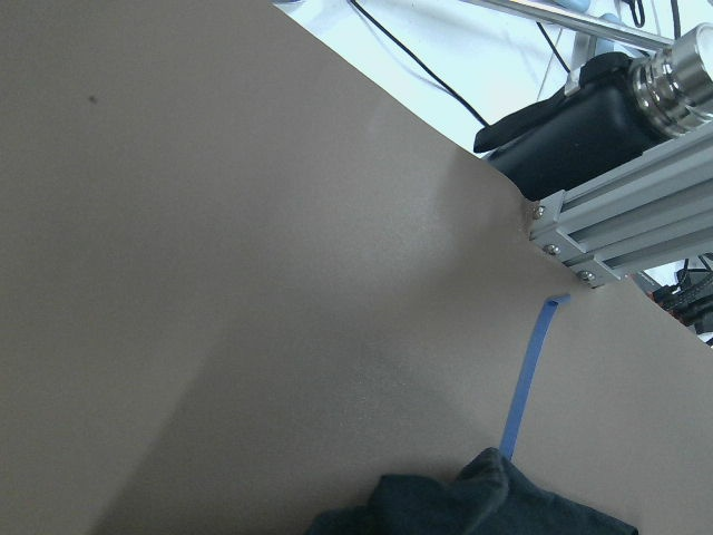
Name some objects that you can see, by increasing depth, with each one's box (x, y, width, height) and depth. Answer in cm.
1. dark green cloth: [306, 448, 331, 87], 26.4 cm
2. black bottle: [473, 25, 240, 176], 30.0 cm
3. blue tape strip: [499, 294, 71, 166], 33.1 cm

